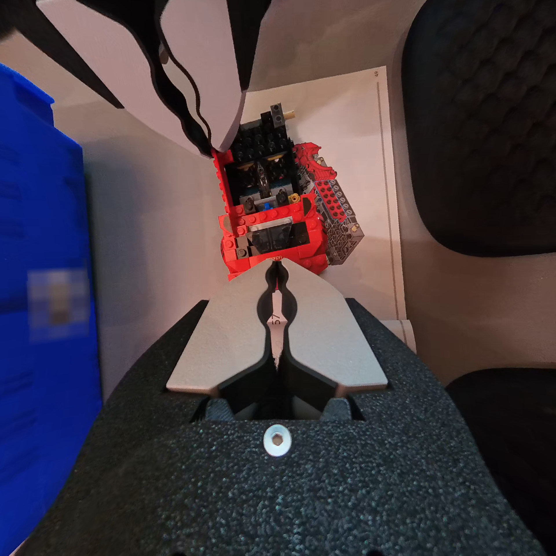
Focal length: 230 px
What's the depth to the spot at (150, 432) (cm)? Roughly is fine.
Approximately 5 centimeters.
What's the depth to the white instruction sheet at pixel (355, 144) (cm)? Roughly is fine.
Approximately 17 centimeters.
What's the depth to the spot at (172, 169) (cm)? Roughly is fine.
Approximately 20 centimeters.
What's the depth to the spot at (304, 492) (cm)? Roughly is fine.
Approximately 4 centimeters.
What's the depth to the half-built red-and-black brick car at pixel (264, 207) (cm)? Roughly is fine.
Approximately 17 centimeters.
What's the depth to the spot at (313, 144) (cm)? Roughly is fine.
Approximately 18 centimeters.
